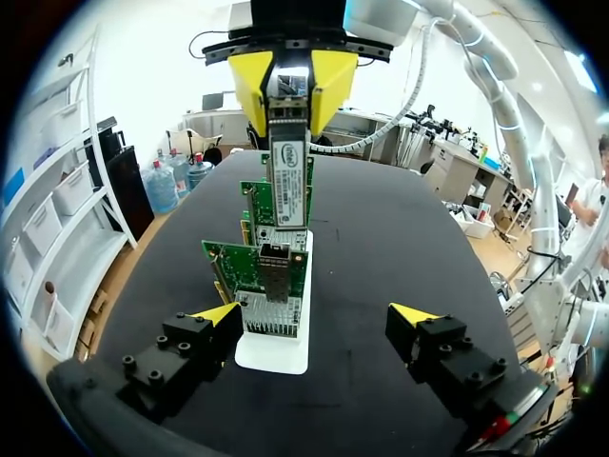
depth at the module near (288, 176) (cm) = 8.1
lens-to-point (383, 168) distance (cm) = 63.6
depth to point (286, 272) (cm) = 10.6
the module near (288, 176) → point (286, 272) length (cm) = 5.2
more distant of point (284, 390) / point (360, 133) = point (360, 133)
Euclidean distance point (238, 201) to point (360, 133) (cm) = 255.7
Distance (point (379, 109), point (284, 390)) (cm) = 310.8
range delta point (379, 109) minus point (238, 201) (cm) = 198.0
